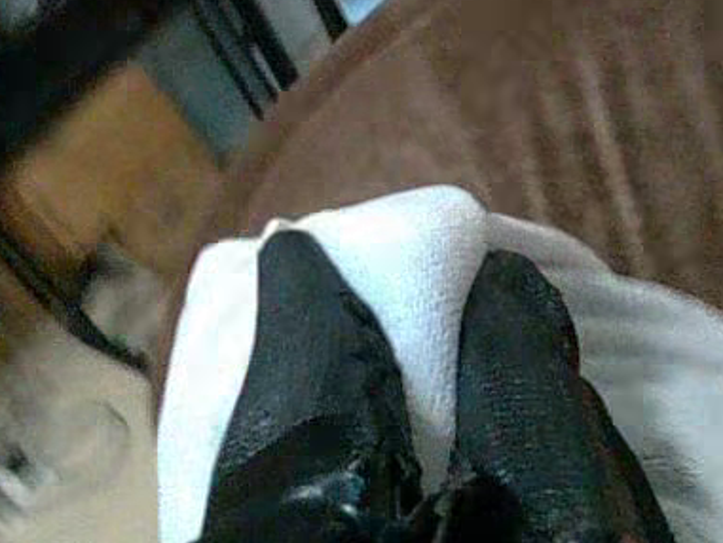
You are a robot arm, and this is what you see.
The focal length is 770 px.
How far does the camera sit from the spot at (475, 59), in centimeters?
About 55.4 cm
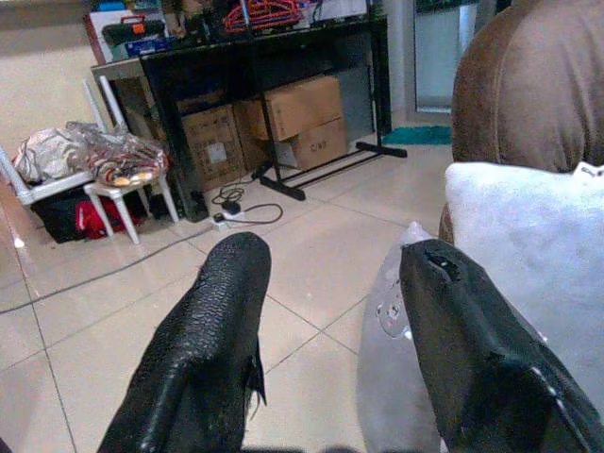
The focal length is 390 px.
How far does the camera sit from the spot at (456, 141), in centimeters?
About 70.7 cm
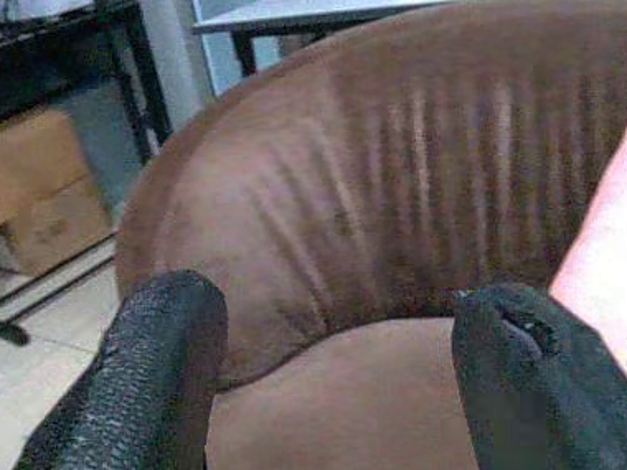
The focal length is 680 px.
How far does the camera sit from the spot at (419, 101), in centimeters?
About 84.6 cm
